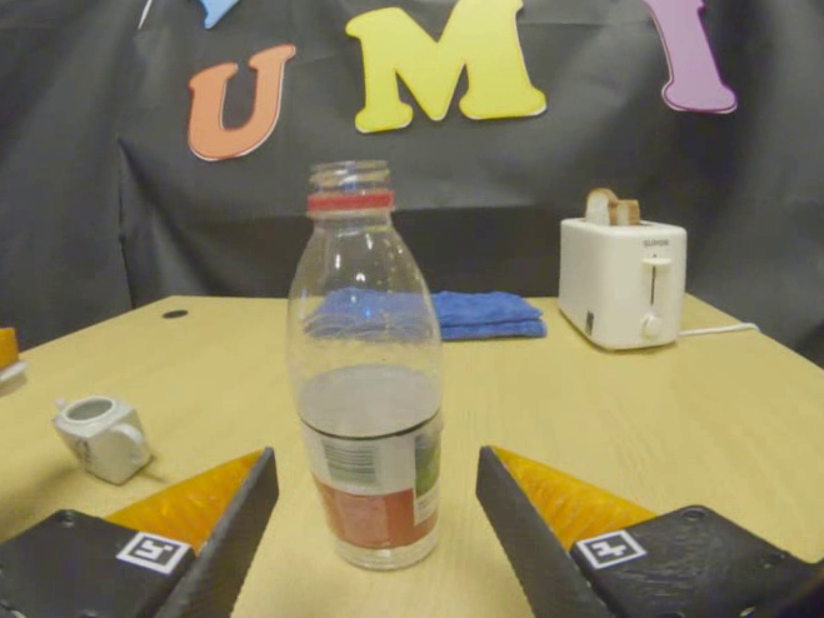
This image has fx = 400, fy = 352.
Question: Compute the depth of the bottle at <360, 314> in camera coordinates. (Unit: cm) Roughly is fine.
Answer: Approximately 13 cm.

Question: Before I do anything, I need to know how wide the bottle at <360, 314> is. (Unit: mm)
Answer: About 56 mm, judging by the image.

